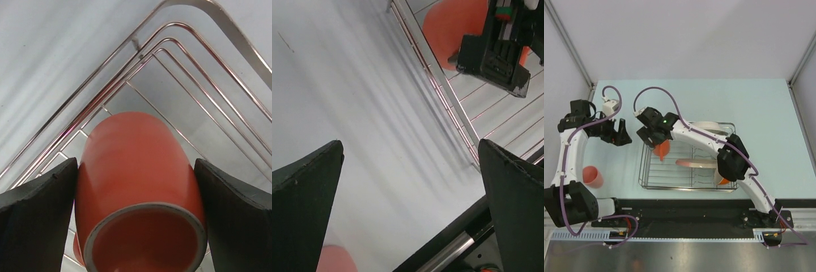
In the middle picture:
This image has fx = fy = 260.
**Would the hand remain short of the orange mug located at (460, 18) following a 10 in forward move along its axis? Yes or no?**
No

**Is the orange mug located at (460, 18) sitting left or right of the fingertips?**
Right

